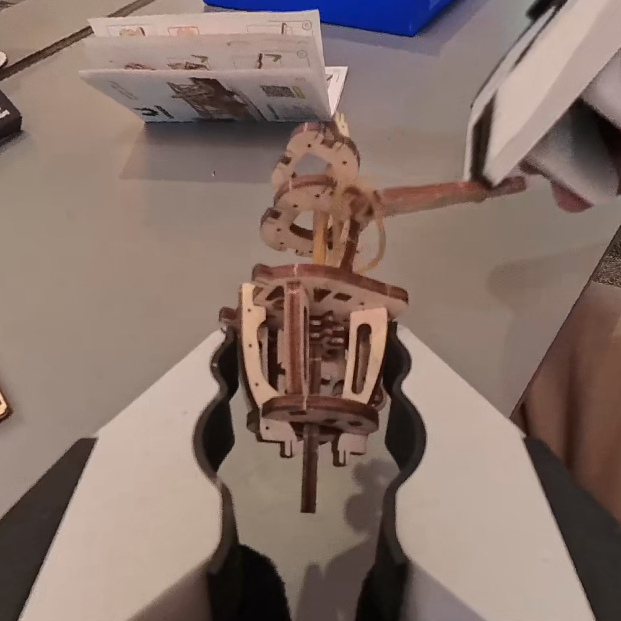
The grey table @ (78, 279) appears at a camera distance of 33 centimetres.
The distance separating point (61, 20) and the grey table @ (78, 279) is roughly 47 centimetres.
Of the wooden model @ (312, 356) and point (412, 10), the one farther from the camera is point (412, 10).
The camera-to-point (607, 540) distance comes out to 7 centimetres.
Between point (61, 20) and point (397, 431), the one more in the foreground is point (397, 431).
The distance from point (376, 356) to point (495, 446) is 4 centimetres.
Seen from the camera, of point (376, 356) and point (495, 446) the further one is point (376, 356).
